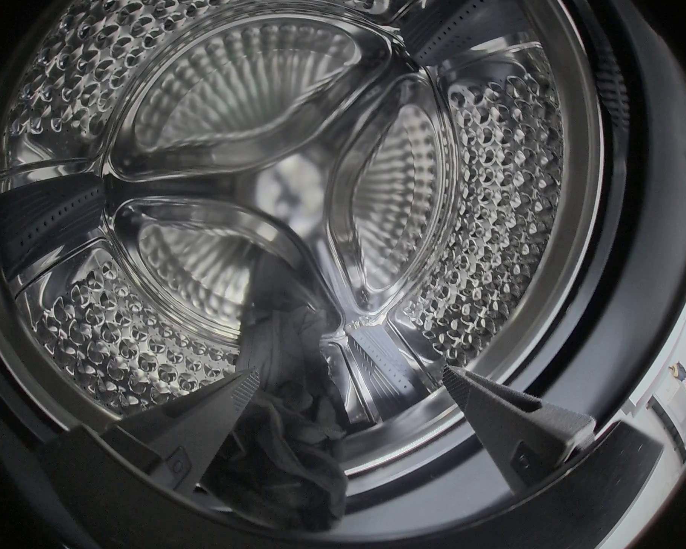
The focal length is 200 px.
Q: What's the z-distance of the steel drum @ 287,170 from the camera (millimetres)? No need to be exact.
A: 196 mm.
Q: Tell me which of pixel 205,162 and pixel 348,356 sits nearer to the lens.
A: Pixel 205,162.
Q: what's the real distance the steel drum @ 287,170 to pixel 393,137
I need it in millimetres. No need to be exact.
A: 147 mm.
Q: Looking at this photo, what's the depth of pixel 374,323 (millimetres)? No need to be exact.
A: 347 mm.
